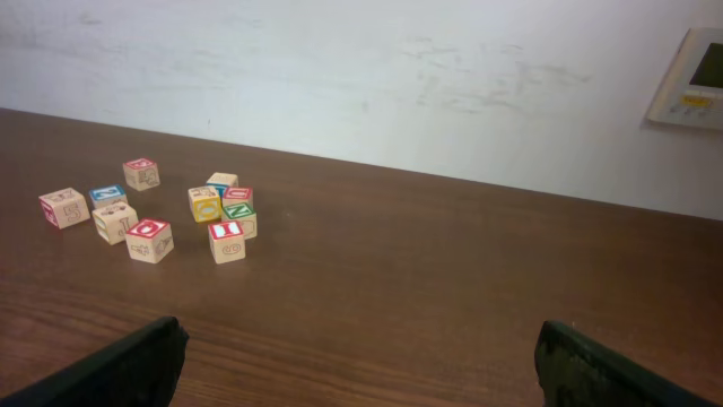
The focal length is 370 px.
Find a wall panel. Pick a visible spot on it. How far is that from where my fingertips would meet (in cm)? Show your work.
Where the fingertips would meet: at (357, 337), depth: about 9.5 cm
Wall panel: at (689, 78), depth: about 49.9 cm
Ahead = object depth - fingertip depth = 49.9 - 9.5 = 40.4 cm
Right of the fingertips: about 45.5 cm
Down from the fingertips: about -20.5 cm
Distance = sqrt(ahead^2 + right^2 + down^2) = sqrt(40.4^2 + 45.5^2 + (-20.5)^2) = 64.2 cm
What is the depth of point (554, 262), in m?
0.43
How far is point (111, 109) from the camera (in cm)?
65.7
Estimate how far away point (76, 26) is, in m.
0.59
